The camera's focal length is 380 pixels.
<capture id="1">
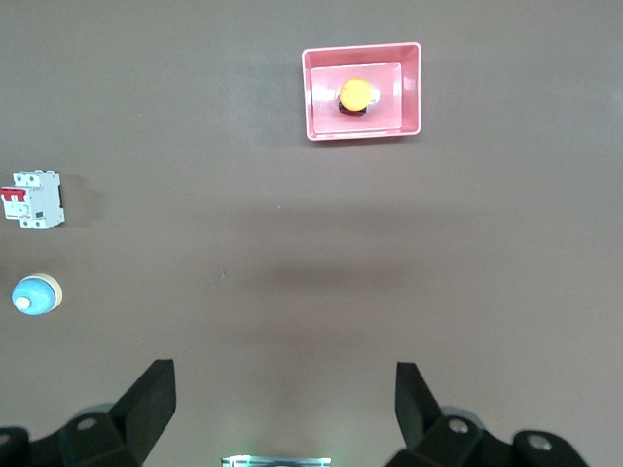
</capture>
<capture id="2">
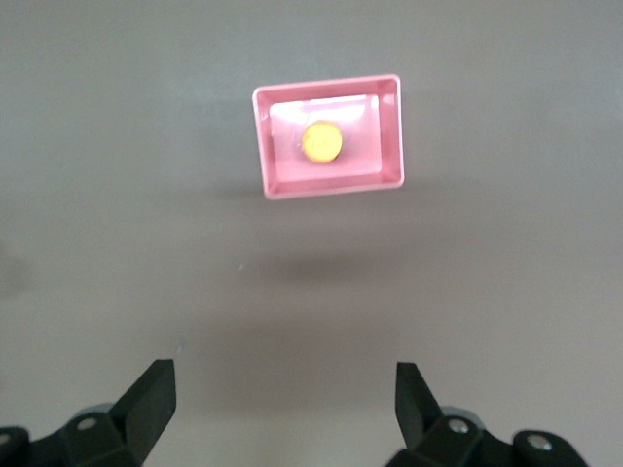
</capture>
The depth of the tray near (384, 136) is 43.3cm.
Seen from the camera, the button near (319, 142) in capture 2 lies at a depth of 36.6cm.
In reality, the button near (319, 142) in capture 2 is 3.9cm wide.
